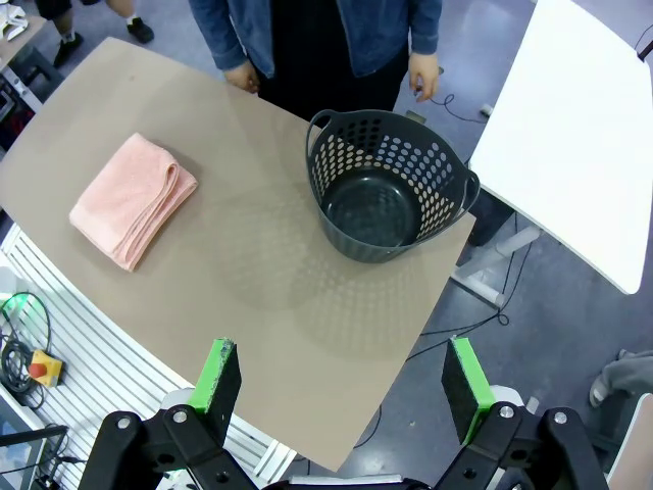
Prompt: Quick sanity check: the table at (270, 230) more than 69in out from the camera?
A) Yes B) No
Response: B) No

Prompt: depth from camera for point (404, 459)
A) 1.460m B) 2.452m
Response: A) 1.460m

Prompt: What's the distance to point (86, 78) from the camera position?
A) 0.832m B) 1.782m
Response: A) 0.832m

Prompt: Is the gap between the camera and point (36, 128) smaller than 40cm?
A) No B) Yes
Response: A) No

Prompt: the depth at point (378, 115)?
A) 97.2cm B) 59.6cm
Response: B) 59.6cm

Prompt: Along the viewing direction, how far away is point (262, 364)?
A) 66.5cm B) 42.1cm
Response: A) 66.5cm

